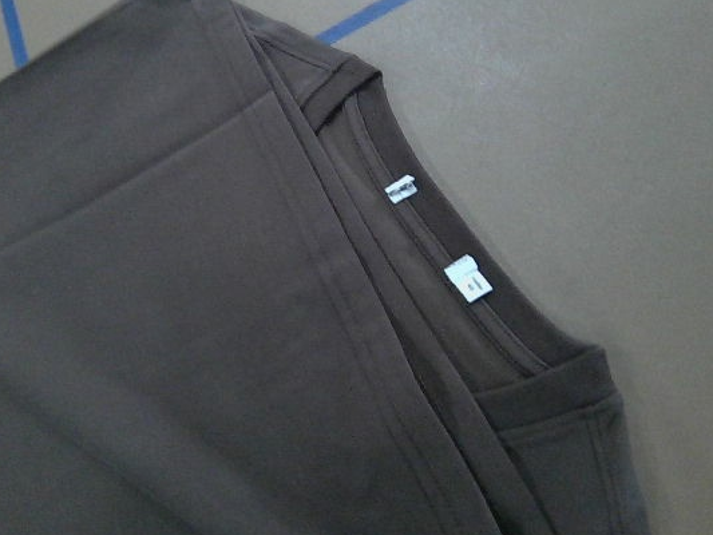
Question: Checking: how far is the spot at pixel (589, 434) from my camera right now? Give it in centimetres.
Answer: 24.1 centimetres

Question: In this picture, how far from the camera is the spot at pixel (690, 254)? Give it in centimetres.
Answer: 25.0 centimetres

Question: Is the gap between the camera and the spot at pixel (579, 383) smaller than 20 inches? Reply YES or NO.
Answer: YES

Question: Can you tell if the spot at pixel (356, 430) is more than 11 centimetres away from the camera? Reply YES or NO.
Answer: YES

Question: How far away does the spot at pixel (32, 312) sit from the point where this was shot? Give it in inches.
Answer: 12.9 inches

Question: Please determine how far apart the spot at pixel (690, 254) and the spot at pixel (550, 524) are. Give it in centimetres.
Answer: 12.0 centimetres

